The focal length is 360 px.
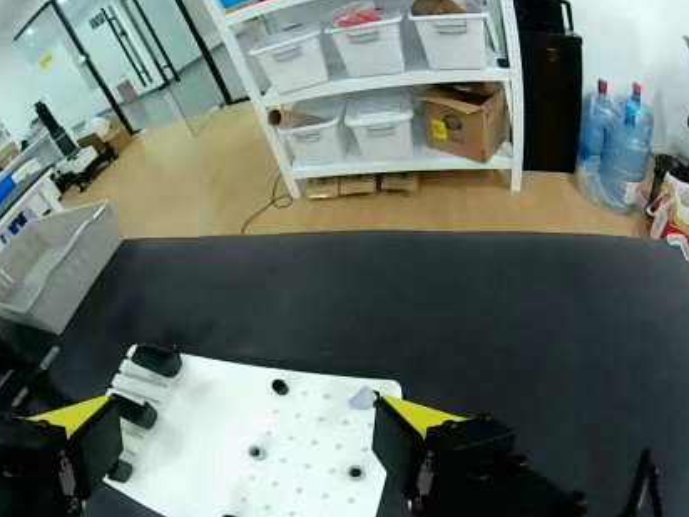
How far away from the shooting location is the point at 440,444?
0.226 ft

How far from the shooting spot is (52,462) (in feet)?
0.15

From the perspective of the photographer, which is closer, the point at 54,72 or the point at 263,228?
the point at 263,228

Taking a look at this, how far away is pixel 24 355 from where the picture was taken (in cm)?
21.7

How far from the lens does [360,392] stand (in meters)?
0.24

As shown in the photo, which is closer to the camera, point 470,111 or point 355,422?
point 355,422

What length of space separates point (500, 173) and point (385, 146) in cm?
63.3

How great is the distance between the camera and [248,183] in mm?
2090

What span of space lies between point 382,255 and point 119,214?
8.498 feet

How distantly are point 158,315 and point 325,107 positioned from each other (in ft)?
4.85

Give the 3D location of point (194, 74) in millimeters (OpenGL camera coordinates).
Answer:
(-1447, 1975, -3113)

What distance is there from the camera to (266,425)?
26.0cm

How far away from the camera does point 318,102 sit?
5.322 feet

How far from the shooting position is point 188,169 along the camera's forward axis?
2474 millimetres

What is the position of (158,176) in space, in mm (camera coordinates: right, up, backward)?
(-1491, 701, -2557)

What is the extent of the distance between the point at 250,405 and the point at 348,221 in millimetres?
1401

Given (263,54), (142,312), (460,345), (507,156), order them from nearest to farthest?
(460,345) < (142,312) < (263,54) < (507,156)

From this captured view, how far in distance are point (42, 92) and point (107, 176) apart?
2.10 m

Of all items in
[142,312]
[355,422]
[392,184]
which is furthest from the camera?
[392,184]

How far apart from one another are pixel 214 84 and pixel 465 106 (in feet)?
9.51

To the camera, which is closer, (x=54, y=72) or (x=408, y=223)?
(x=408, y=223)

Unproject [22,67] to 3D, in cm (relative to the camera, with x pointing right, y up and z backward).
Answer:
(-391.4, 267.8, -263.9)

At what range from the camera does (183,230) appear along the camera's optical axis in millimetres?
1904
